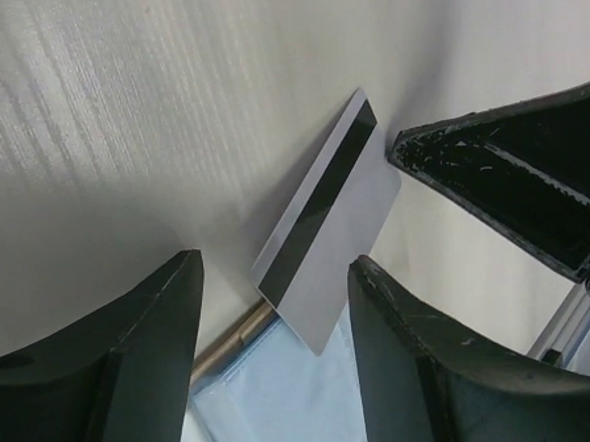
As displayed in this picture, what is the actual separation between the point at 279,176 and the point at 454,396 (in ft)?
0.371

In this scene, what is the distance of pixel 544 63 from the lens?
1.006 ft

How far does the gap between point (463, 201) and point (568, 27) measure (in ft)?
0.653

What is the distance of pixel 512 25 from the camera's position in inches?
10.41

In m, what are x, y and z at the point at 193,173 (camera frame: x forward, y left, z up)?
(0.142, 0.028, 0.013)

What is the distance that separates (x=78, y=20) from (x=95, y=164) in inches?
1.29

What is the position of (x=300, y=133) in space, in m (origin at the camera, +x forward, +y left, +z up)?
(0.169, -0.002, 0.029)

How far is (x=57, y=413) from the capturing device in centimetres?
5.4

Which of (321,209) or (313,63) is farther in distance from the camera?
(321,209)

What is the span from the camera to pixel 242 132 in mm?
151

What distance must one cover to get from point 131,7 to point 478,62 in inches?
7.16

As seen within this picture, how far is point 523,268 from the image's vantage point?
36.2 centimetres

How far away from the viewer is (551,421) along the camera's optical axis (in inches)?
1.80

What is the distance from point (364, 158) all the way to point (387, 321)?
0.110m

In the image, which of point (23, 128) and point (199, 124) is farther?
point (199, 124)

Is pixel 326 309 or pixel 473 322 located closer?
pixel 326 309

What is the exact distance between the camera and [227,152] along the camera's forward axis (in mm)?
149

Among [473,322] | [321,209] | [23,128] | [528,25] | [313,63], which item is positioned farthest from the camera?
[473,322]

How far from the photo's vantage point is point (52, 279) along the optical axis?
120 mm

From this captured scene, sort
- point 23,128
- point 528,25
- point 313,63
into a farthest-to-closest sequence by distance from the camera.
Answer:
1. point 528,25
2. point 313,63
3. point 23,128

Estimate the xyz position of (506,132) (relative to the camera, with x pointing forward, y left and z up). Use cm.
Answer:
(18.3, -7.4, 3.1)

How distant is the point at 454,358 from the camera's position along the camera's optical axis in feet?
0.265

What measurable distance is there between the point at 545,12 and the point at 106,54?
26.7 cm
